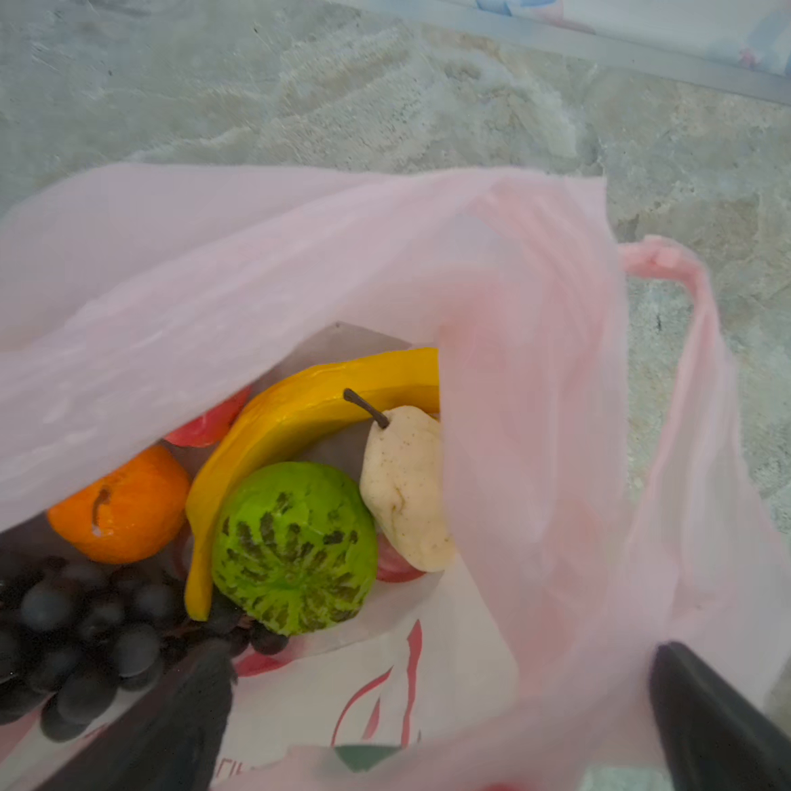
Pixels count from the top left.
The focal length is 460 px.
- Let me know if the orange or the green fruit is nearer to the fingertips.
- The green fruit
